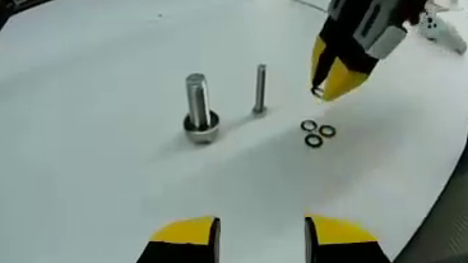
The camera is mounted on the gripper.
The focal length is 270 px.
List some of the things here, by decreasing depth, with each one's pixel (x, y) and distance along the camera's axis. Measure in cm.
white game controller: [431, 26], 53.0 cm
large silver bolt: [259, 107], 29.8 cm
large silver bolt: [200, 124], 25.7 cm
thin silver bolt: [198, 104], 24.3 cm

